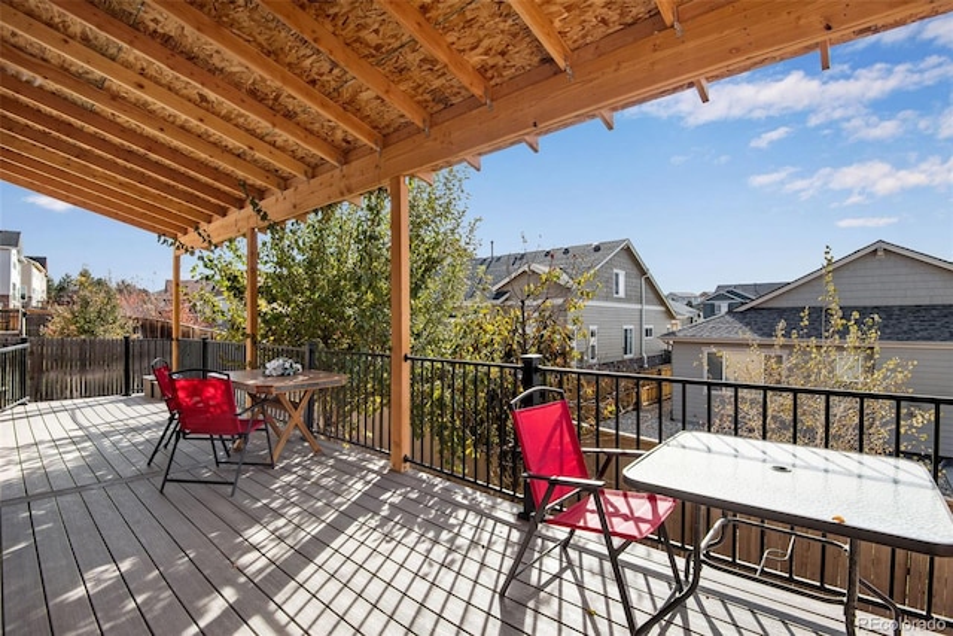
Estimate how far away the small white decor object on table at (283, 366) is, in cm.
458.0
